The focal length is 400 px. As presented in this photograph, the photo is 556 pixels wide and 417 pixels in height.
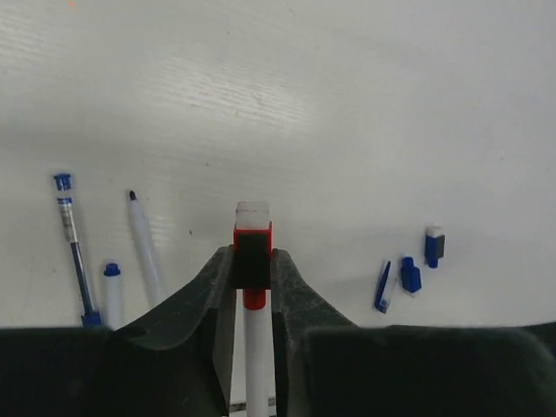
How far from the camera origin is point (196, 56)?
227 mm

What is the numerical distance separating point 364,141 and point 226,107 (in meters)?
0.116

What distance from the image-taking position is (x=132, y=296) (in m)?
0.242

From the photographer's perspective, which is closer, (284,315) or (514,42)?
(284,315)

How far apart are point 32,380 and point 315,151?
265mm

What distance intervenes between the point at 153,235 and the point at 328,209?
0.132 meters

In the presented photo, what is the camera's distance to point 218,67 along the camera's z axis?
0.771ft

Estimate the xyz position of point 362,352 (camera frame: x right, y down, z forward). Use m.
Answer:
(0.007, 0.012, 0.032)

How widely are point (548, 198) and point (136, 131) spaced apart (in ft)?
1.540

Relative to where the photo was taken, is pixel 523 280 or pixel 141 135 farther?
pixel 523 280

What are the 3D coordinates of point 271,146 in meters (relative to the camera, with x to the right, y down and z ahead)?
(-0.005, -0.041, 0.266)

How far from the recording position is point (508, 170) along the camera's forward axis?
0.412 meters

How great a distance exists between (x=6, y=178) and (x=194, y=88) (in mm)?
110

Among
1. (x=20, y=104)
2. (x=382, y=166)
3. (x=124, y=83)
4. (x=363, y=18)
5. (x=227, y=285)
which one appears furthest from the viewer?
(x=382, y=166)

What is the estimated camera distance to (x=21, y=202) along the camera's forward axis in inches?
7.87

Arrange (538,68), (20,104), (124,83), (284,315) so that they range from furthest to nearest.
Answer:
(538,68) → (124,83) → (20,104) → (284,315)

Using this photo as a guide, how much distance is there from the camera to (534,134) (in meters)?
0.421

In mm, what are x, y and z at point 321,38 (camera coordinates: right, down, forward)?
(29, -113, 265)

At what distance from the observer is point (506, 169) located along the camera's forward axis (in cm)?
41.0

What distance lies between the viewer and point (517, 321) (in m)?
0.508

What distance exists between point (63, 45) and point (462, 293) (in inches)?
16.58

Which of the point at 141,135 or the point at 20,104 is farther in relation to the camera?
the point at 141,135

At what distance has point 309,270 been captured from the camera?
0.310m
